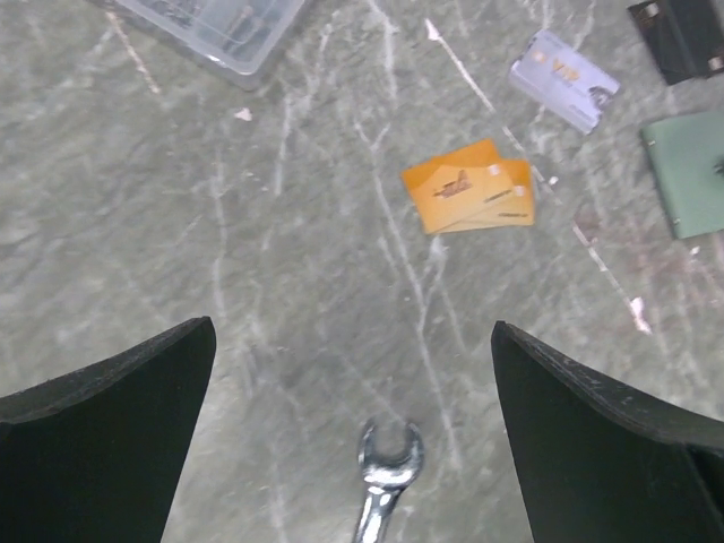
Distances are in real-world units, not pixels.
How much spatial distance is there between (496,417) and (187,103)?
0.338 meters

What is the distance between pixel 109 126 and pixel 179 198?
7.6 centimetres

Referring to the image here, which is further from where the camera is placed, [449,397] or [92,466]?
[449,397]

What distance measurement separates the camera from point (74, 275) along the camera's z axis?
344 mm

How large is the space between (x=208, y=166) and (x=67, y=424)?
317mm

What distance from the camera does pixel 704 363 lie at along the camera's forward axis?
1.322 ft

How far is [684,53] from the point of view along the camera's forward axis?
45.2cm

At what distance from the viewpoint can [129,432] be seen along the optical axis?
0.099 m

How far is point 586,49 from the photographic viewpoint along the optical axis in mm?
439

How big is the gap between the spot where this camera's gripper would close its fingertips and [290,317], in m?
0.218

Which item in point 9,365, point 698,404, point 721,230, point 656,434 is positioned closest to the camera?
point 656,434

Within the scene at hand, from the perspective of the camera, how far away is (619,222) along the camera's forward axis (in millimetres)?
414

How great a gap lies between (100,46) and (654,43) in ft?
1.583

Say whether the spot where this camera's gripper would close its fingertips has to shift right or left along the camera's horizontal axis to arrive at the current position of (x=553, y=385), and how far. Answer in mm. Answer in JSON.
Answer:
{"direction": "right", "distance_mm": 43}

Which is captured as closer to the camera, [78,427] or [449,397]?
[78,427]

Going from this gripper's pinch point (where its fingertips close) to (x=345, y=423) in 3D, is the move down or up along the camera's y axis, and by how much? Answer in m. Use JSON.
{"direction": "down", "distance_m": 0.092}

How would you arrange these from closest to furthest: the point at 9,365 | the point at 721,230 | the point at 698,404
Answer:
the point at 9,365, the point at 698,404, the point at 721,230

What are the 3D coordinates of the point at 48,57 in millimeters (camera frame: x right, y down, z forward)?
(-235, -161, 367)

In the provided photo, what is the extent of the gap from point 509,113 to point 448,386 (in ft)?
0.772

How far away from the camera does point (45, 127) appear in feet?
1.177

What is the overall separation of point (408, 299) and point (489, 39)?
0.797 feet

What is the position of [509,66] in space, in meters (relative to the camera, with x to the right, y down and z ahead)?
(0.129, -0.180, 0.424)

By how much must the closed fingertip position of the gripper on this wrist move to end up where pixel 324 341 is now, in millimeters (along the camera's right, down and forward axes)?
(-24, 33, 212)

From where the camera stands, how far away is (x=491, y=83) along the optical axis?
1.373 feet

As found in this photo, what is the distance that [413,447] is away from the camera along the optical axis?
0.354m

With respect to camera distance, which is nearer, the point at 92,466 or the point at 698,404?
the point at 92,466

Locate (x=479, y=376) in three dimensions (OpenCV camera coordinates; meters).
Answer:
(0.090, 0.081, 0.374)
